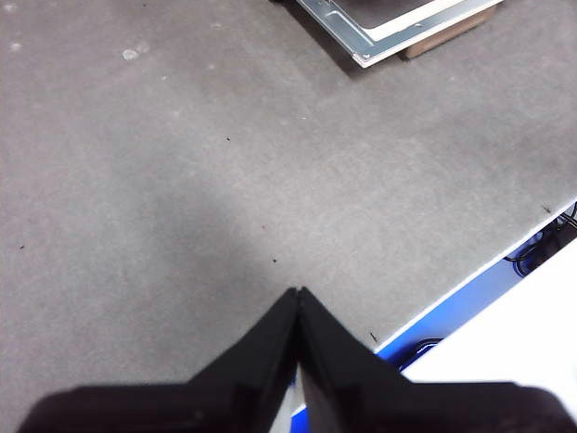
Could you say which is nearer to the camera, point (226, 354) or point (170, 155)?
point (226, 354)

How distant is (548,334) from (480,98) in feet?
0.855

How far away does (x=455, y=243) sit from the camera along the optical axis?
394mm

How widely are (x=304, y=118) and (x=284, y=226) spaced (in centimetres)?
13.3

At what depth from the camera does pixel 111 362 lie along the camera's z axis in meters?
0.348

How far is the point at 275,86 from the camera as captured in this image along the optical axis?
1.574 feet

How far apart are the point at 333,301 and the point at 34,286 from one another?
0.263 meters

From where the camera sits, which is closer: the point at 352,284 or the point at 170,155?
the point at 352,284

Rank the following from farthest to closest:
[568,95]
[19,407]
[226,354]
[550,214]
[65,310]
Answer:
[568,95]
[550,214]
[65,310]
[19,407]
[226,354]

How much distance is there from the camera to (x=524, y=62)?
49.6 cm

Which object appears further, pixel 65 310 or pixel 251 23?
pixel 251 23

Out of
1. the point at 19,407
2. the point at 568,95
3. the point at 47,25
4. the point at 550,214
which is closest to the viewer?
the point at 19,407

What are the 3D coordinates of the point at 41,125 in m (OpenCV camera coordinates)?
(-0.262, -0.096, 0.454)

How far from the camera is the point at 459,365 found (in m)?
0.343

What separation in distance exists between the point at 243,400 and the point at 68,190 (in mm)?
418

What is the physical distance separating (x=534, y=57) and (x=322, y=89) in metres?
0.261

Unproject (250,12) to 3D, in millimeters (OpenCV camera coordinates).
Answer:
(-48, -257, 533)

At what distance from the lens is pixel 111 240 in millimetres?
396

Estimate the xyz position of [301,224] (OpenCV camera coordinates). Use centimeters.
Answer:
(1.2, 0.8, 40.3)

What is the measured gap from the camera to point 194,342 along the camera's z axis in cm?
35.5

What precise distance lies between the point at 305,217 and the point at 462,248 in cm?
15.0

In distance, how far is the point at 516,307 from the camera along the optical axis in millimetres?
363

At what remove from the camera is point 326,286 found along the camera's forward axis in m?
0.376
